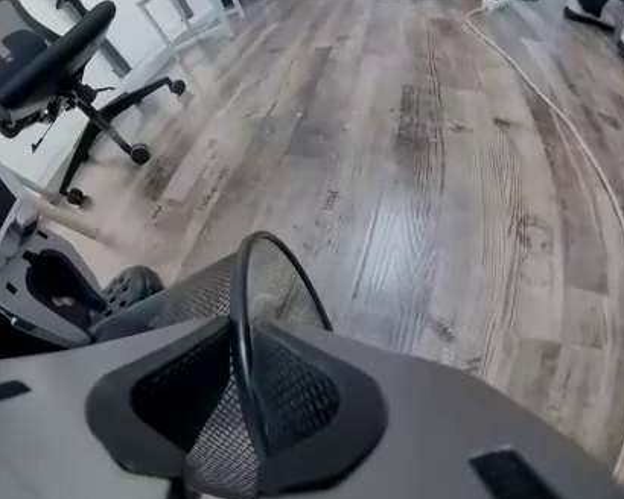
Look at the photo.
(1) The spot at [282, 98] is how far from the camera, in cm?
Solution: It's 51.5cm away.
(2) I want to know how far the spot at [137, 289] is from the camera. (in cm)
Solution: Estimated at 32.5cm.
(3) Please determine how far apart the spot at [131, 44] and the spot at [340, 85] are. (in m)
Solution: Close to 1.645m.
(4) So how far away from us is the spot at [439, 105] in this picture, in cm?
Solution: Estimated at 40.2cm.
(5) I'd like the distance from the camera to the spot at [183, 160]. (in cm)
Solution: Roughly 51.2cm.
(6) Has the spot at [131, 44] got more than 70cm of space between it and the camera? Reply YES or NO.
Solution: YES
